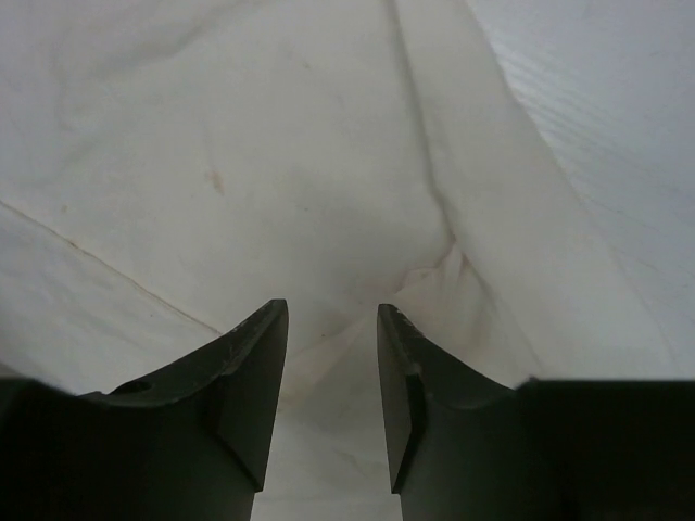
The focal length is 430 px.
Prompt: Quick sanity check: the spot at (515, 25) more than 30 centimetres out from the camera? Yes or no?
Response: no

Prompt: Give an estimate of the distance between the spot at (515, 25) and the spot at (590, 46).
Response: 3 centimetres

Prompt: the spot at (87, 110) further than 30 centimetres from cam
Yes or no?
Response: no

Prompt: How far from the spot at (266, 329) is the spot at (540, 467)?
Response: 9 centimetres

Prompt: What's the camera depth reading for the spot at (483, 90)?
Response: 18 centimetres

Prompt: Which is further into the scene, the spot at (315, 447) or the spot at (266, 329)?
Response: the spot at (315, 447)

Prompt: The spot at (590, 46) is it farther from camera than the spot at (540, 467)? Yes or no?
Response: yes

